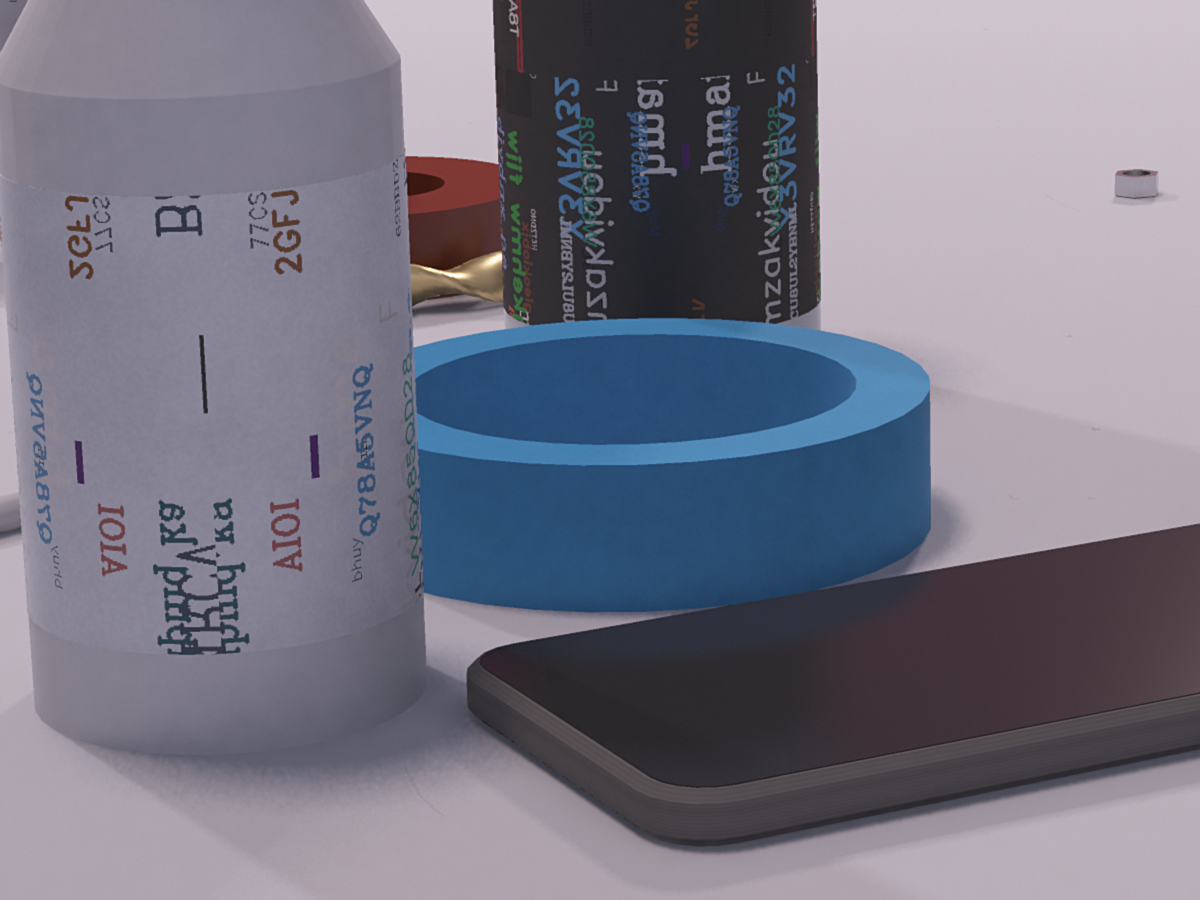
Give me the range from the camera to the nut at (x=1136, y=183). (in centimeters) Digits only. 91.9
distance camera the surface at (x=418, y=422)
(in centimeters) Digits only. 64.1
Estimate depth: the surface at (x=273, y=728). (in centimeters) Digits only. 55.9
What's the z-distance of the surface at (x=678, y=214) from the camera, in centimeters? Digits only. 72.7
